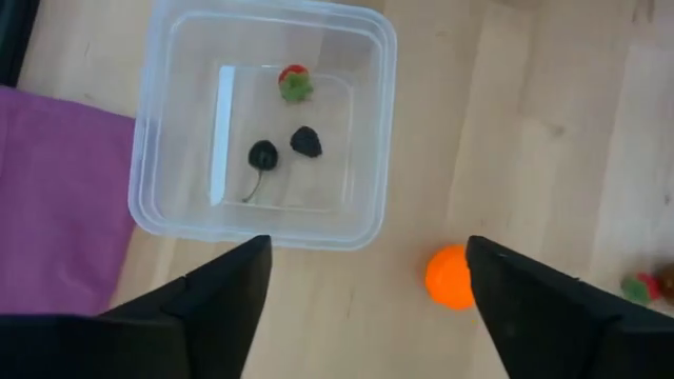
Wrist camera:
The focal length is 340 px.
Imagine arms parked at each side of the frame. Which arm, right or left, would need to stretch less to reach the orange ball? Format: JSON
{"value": "right"}

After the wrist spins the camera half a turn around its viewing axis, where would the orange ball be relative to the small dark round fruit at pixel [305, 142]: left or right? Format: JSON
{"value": "left"}

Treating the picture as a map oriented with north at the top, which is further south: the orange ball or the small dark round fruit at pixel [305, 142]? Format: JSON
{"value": "the orange ball"}

